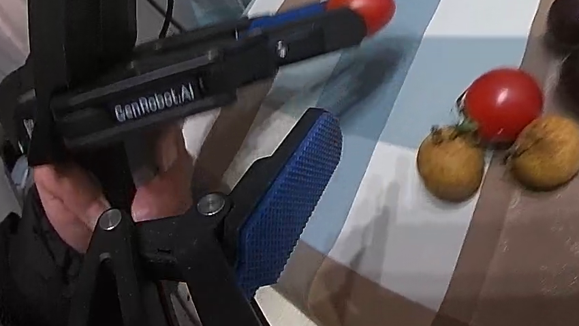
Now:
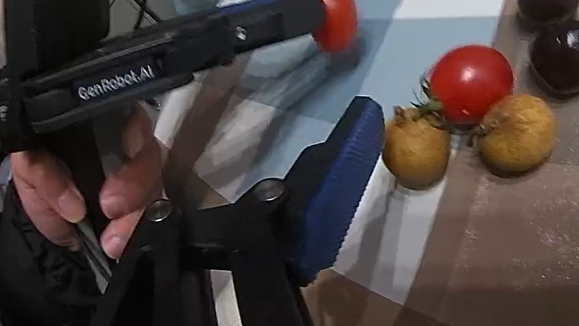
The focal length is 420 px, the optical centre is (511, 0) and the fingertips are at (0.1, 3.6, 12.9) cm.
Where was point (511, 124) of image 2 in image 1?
[544, 145]
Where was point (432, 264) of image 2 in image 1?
[465, 272]
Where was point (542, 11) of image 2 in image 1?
[571, 34]
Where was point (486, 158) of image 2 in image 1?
[518, 175]
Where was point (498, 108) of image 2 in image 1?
[531, 129]
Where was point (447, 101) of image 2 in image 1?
[482, 121]
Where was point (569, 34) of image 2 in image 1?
out of view
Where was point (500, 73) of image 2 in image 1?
[532, 96]
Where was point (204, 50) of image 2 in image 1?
[245, 68]
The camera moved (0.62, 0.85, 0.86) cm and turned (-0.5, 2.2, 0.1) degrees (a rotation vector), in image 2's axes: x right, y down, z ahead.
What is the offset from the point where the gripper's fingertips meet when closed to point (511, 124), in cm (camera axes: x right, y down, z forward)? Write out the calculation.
In image 1: (544, 145)
Lens distortion: too large to triangulate
Estimated depth ≈ 13.3 cm
Right of the camera ≈ 0.0 cm
Down from the camera ≈ 4.1 cm
Offset = (right, down, depth) - fingertips = (0.0, 4.1, 13.3) - (0.1, 3.6, 12.9) = (-0.1, 0.5, 0.4) cm
Would the fingertips close on that exact spot? yes
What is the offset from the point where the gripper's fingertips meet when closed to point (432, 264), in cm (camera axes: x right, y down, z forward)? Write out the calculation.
In image 1: (465, 272)
Lens distortion: too large to triangulate
Estimated depth ≈ 13.0 cm
Right of the camera ≈ -2.9 cm
Down from the camera ≈ 9.7 cm
Offset = (right, down, depth) - fingertips = (-2.9, 9.7, 13.0) - (0.1, 3.6, 12.9) = (-3.0, 6.1, 0.1) cm
Would the fingertips close on that exact spot? no
